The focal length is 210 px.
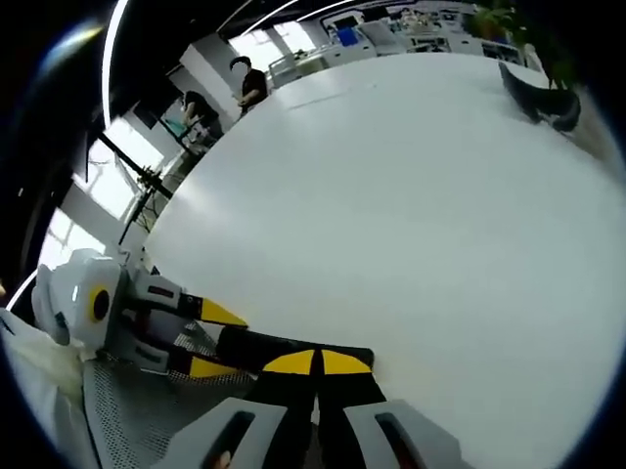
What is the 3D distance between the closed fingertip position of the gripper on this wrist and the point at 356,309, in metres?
0.032

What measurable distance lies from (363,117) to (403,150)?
139 mm

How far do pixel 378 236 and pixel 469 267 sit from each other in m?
0.082

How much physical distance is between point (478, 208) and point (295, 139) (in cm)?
33.6

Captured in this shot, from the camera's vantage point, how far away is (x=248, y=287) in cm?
21.2

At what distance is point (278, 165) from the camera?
1.058 ft

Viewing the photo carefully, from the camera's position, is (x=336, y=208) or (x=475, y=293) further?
(x=336, y=208)

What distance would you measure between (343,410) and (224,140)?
930mm

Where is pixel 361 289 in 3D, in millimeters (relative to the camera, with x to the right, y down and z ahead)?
(36, 29, 155)

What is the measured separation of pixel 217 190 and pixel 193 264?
0.641ft

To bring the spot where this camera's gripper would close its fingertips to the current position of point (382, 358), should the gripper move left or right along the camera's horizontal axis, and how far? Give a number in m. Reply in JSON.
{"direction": "right", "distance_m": 0.035}

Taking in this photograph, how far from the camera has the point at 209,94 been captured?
253.5cm

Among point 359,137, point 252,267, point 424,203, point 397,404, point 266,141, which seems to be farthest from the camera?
point 266,141

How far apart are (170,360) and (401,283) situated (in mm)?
204

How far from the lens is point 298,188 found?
260 millimetres

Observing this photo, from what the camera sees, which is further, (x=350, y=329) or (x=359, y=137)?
(x=359, y=137)

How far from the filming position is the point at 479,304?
0.105 meters

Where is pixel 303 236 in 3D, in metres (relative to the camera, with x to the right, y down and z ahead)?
(-0.011, -0.016, 0.211)

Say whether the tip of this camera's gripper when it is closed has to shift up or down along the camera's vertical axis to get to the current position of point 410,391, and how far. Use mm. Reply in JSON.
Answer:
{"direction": "down", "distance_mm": 35}

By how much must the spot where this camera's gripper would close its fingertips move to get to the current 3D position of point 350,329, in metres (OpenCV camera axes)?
(0.015, 0.002, 0.015)

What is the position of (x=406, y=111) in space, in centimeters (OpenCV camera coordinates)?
(14.7, -22.6, 25.1)

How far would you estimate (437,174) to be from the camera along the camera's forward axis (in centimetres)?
17.1

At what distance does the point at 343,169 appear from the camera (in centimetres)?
23.7

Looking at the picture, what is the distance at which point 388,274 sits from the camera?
15.1 cm

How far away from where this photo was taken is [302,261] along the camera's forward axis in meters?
0.196

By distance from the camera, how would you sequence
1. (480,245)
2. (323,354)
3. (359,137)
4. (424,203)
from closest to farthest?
1. (323,354)
2. (480,245)
3. (424,203)
4. (359,137)

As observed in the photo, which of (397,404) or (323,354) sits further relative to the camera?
(323,354)
